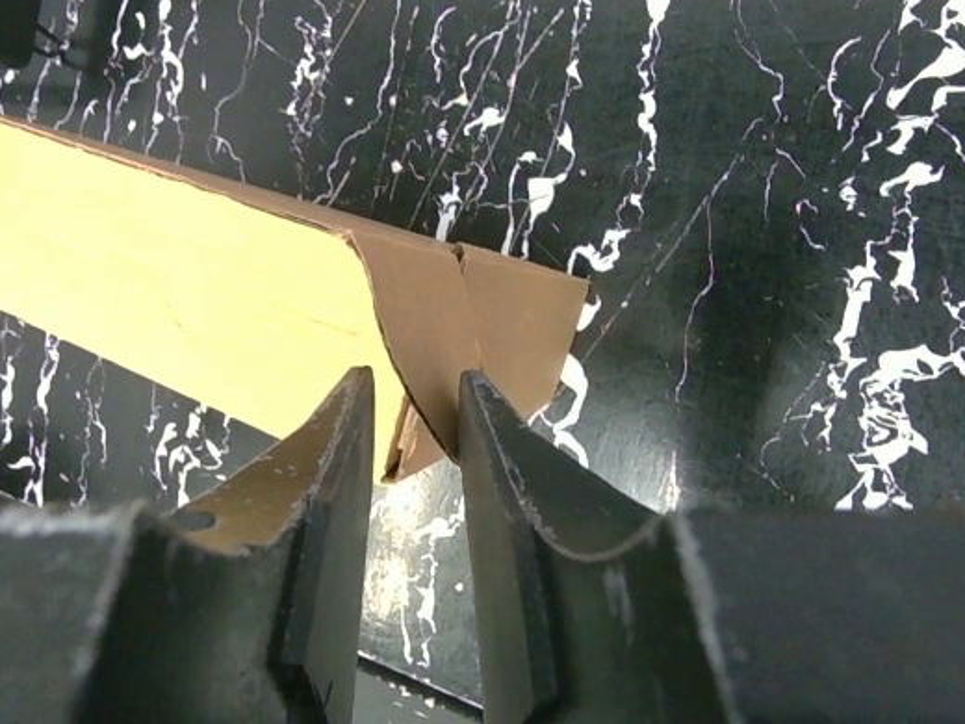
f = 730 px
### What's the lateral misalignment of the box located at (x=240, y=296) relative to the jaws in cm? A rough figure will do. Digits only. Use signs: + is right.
-5

